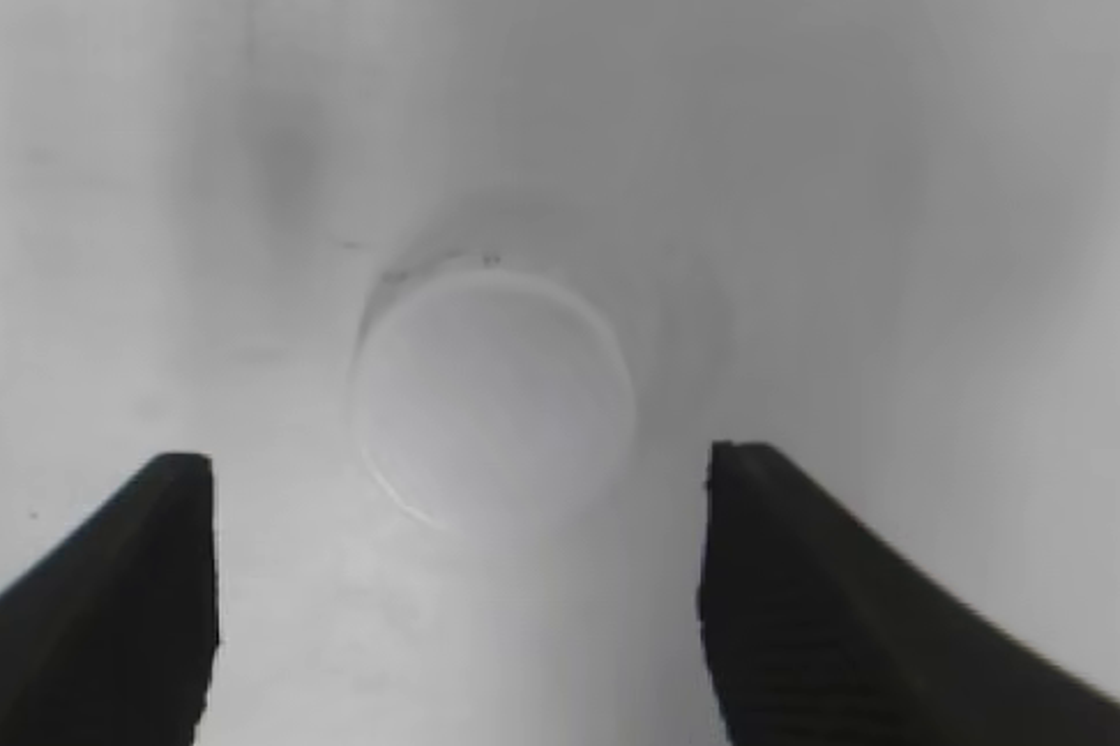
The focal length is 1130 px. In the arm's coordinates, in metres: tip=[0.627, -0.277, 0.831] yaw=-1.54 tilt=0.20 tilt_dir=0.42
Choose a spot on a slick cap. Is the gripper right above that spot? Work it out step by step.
Slick cap: at (494, 397)
Where the gripper would land: (480, 407)
Gap right in the image ≈ 0.002 m
Gap up in the image ≈ 0.001 m
Image right, in the arm's axes = (cos(yaw), sin(yaw)) = (cos(-1.54), sin(-1.54)) = (0.031, -1.000)
Image up, in the arm's axes = (-sin(yaw), cos(yaw)) = (1.000, 0.031)
Move = gap right · image right + gap up · image up = 0.002 · (0.031, -1.000) + 0.001 · (1.000, 0.031) = (0.001, -0.002) m
Goal = tip + move = (0.627, -0.277) + (0.001, -0.002) = (0.628, -0.279) m
Distance to move = √(0.001² + (-0.002)²) = 0.002 m
Lined up (within 0.02 m)? 0.002 < 0.02, so yes
